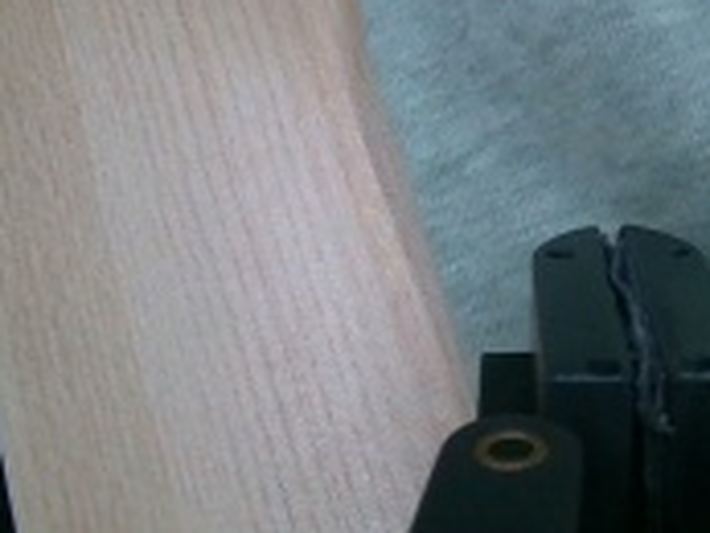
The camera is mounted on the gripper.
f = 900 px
- distance camera to the sock at column 695, row 14: 9.4 centimeters
- real distance the sock at column 695, row 14 to pixel column 38, row 79: 10.1 centimeters
- closest between pixel column 601, row 358 and pixel column 346, row 182: pixel column 601, row 358
- pixel column 252, row 489 distance from lens: 12.1 centimeters
- pixel column 490, row 92 depth value: 10.6 centimeters
- distance from camera to pixel column 43, row 215: 14.2 centimeters
- camera range to pixel column 38, row 79: 14.9 centimeters
